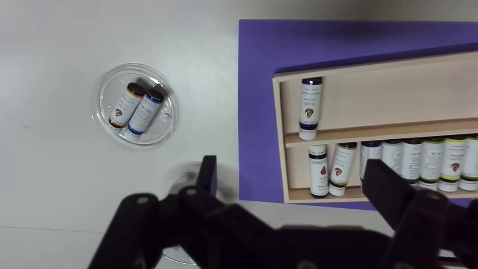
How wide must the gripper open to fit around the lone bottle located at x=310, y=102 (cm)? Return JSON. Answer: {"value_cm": 2.3}
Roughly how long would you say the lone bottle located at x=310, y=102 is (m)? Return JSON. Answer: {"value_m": 0.079}
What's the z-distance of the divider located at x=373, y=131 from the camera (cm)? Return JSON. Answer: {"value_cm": 34.7}
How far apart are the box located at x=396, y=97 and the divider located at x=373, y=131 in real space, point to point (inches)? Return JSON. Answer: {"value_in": 1.9}
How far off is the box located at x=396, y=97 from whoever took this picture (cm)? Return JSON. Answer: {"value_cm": 33.8}
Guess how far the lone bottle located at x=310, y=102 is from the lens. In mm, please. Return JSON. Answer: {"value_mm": 329}
